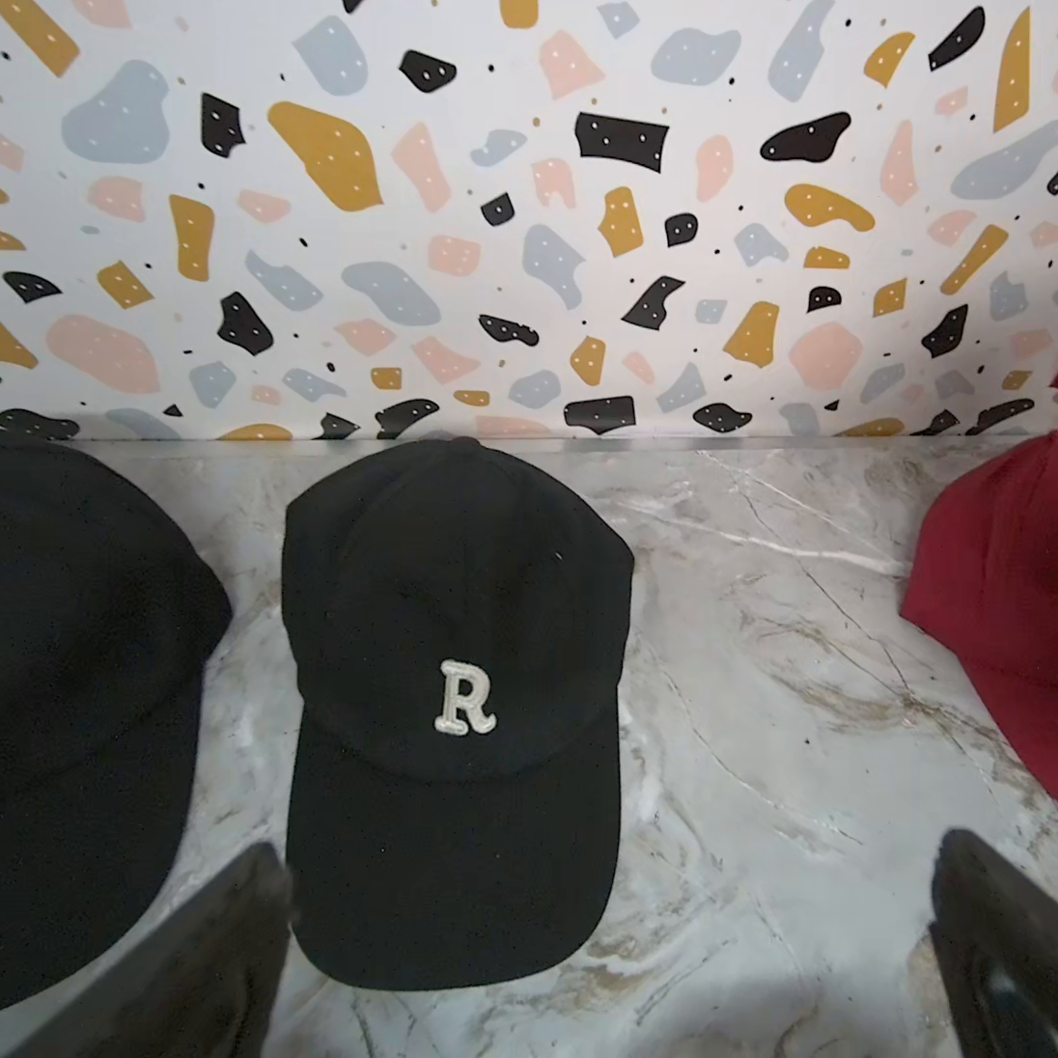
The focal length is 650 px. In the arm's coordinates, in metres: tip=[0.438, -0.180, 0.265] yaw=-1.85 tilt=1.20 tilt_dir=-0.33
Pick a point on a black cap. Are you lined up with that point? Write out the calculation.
Black cap: pixel (454, 663)
Where the gripper would land if lowered straight down: (542, 1029)
Gap right in the image ≈ -0.050 m
Gap up in the image ≈ 0.121 m
Image right, in the arm's axes = (cos(yaw), sin(yaw)) = (cos(-1.85), sin(-1.85)) = (-0.276, -0.961)
Image up, in the arm's axes = (-sin(yaw), cos(yaw)) = (0.961, -0.276)
Move = gap right · image right + gap up · image up = -0.050 · (-0.276, -0.961) + 0.121 · (0.961, -0.276) = (0.130, 0.015) m
Target = tip + move = (0.438, -0.180) + (0.130, 0.015) = (0.568, -0.165) m
Length of the move = √(0.130² + 0.015²) = 0.131 m
Lined up (within 0.02 m)? 0.131 ≥ 0.02, so no
